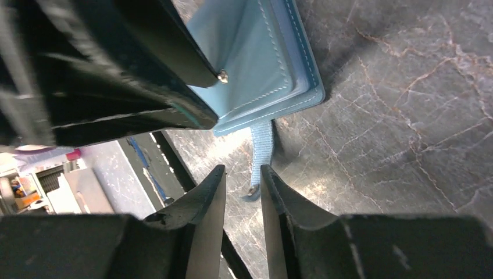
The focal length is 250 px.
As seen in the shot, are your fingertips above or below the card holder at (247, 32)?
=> Below
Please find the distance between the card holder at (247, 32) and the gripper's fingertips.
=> Roughly 8 centimetres
